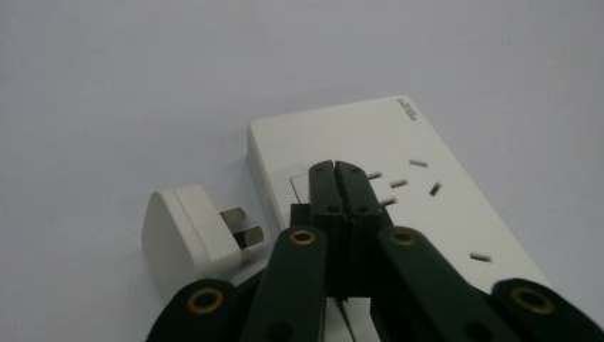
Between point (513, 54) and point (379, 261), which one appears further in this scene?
point (513, 54)

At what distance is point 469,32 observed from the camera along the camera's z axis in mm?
253

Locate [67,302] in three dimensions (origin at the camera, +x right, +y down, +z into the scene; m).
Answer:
(-0.085, 0.047, 0.111)

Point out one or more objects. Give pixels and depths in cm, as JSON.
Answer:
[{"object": "power strip", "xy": [398, 185], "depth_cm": 12.7}]

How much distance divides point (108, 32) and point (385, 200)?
20.2 centimetres

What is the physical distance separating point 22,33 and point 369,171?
223mm

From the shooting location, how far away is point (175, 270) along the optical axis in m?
0.100

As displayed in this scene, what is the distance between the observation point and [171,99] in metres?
0.172

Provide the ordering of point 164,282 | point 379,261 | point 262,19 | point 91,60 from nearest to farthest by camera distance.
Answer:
point 379,261 → point 164,282 → point 91,60 → point 262,19

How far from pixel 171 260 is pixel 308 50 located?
0.165 m

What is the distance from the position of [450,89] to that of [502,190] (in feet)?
0.259

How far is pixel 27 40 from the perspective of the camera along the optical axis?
18.5 cm

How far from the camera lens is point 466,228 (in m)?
0.119

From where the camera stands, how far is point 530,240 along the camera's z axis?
0.487 feet

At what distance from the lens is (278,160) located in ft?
0.414

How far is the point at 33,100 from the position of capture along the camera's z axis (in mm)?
160

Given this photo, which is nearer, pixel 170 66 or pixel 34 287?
pixel 34 287

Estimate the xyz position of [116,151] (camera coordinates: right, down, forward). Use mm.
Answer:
(-90, -9, 149)
